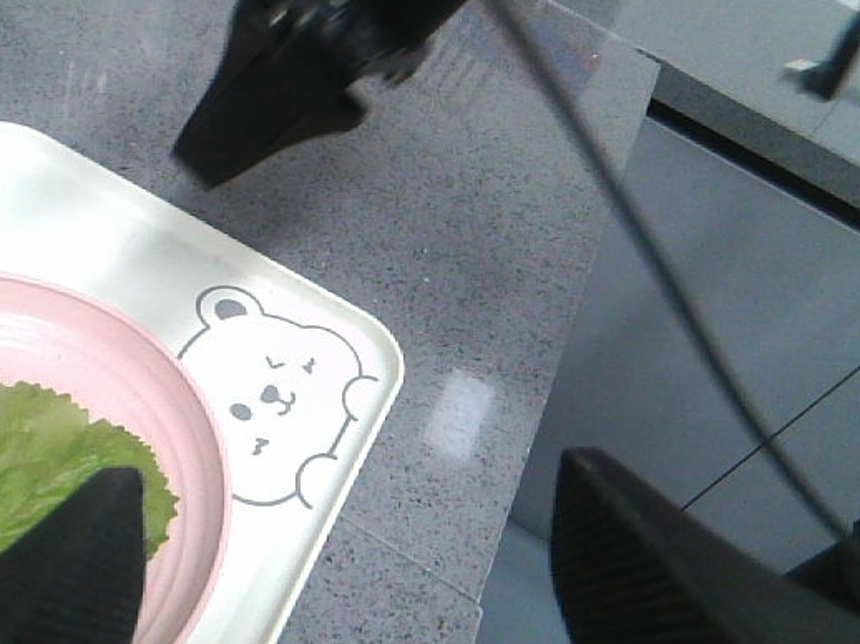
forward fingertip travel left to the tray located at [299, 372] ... 25.8 cm
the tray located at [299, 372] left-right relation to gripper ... left
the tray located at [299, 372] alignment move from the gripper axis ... left by 1.7 cm, down by 10.7 cm
